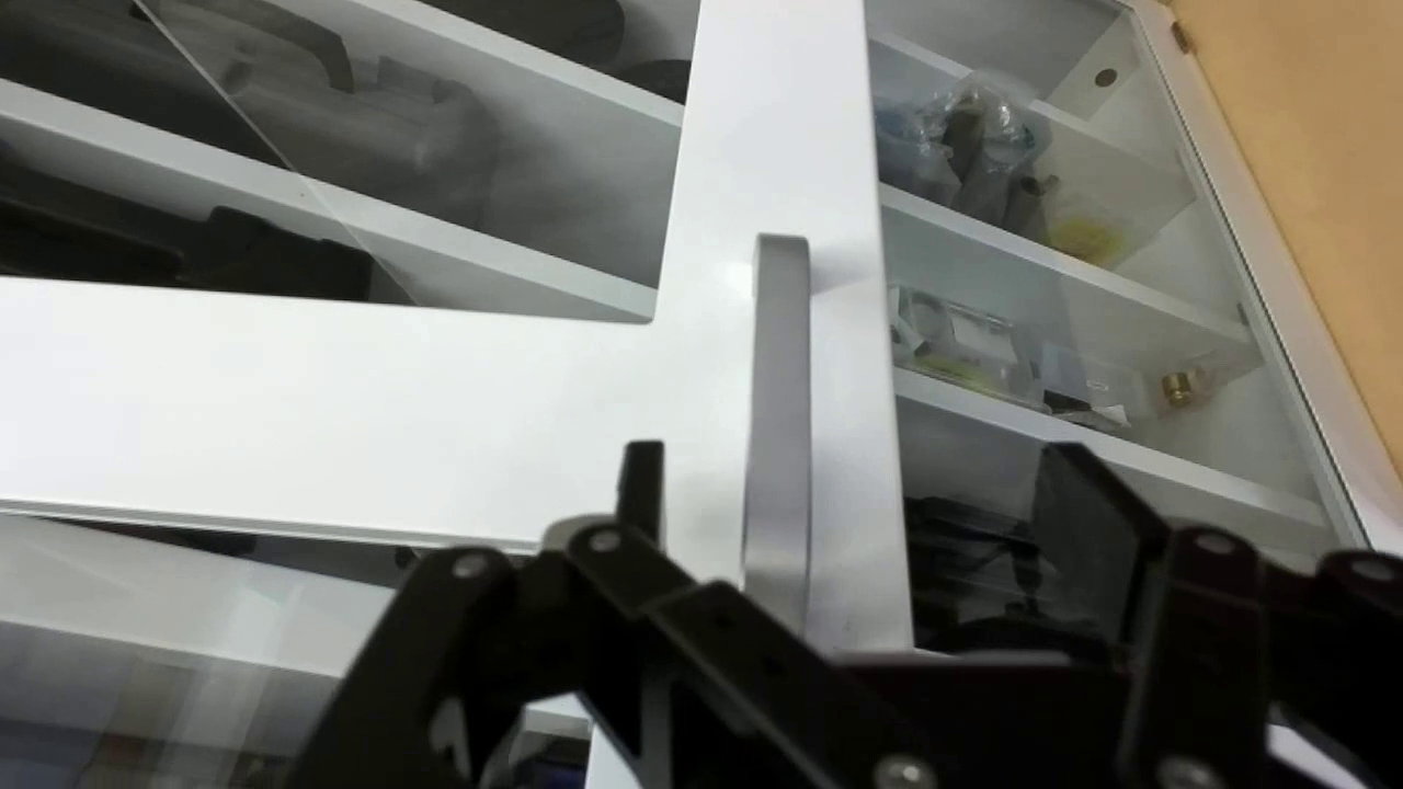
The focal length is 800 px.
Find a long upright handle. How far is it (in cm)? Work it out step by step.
Location: (782, 427)
Opposite edges: (751, 433), (811, 435)
Size in pixels = √((811 − 751)² + (435 − 433)²) = 60 px
Real size ≈ 1.2 cm
Distance from the camera = focal length × real size ÷ size in pixels = 800 × 1.2 ÷ 60 = 16.0 cm
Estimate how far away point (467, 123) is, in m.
0.624
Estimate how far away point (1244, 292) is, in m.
0.818
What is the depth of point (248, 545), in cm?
34.3
